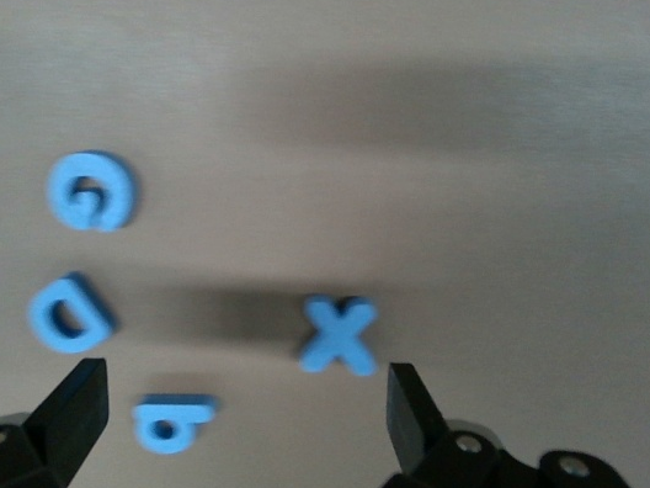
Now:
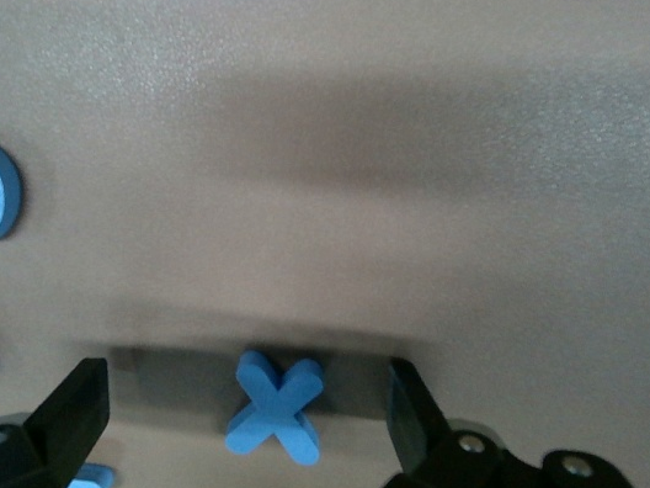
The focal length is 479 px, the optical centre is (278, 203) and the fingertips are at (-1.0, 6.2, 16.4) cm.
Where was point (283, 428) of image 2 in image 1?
[345, 350]
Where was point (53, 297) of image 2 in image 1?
[163, 267]
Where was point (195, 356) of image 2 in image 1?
[272, 301]
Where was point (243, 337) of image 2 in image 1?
[308, 280]
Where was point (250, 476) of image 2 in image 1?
[323, 389]
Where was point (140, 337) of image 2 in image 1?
[231, 290]
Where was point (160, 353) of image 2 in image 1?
[246, 301]
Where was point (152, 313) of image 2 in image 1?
[237, 272]
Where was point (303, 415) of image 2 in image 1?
[360, 340]
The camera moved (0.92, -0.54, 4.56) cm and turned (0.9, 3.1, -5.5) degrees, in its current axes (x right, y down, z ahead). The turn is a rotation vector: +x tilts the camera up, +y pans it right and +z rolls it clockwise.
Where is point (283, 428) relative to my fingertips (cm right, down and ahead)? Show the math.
Same point in image 1: (345, 350)
Lens distortion: small
Corrected for the turn = (345, 350) rotated by (-0.9, -3.1, 5.5) degrees = (304, 362)
Parallax in y = 362 - 428 = -66 px
Pixels from centre = 362 - 203 = 159 px
Depth = (focal length * move down - pixels from centre * move ahead) / parallax = (479 * (-0.54) - 159 * 4.56) / (-66) = (-258.66 - 725.04) / (-66) = -983.7 / (-66) = 14.9 cm
Right of the camera = (x - centre x) * depth / focal length = (283 - 278) * 14.9 / 479 = 0.2 cm
Down from the camera = (y - centre y) * depth / focal length = (428 - 203) * 14.9 / 479 = 7.0 cm
Offset = (right, down, depth) - fingertips = (0.2, 7.0, 14.9) - (-1.0, 6.2, 16.4) = (1.2, 0.8, -1.5) cm
Between the fingers? yes
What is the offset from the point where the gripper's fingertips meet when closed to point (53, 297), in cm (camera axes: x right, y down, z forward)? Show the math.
Same point in image 1: (163, 267)
Lens distortion: small
Corrected for the turn = (163, 267) rotated by (-0.9, -3.1, 5.5) degrees = (129, 263)
Parallax in x = 129 - 53 = 76 px
Pixels from centre = 129 - 278 = -149 px
Depth = (focal length * move right - pixels from centre * move ahead) / parallax = (479 * 0.92 - (-149) * 4.56) / 76 = (440.68 - (-679.44)) / 76 = 1120.12 / 76 = 14.7 cm
Right of the camera = (x - centre x) * depth / focal length = (53 - 278) * 14.7 / 479 = -6.9 cm
Down from the camera = (y - centre y) * depth / focal length = (297 - 203) * 14.7 / 479 = 2.9 cm
Offset = (right, down, depth) - fingertips = (-6.9, 2.9, 14.7) - (-1.0, 6.2, 16.4) = (-5.9, -3.3, -1.7) cm
Between the fingers? no
